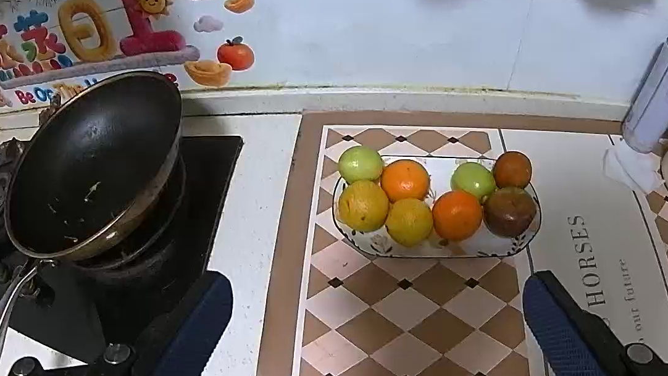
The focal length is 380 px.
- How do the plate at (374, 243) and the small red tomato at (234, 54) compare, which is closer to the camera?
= plate
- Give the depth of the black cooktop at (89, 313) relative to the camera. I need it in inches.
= 15.0
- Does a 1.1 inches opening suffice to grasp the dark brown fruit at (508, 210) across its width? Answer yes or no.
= no
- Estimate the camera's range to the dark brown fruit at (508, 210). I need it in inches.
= 17.1
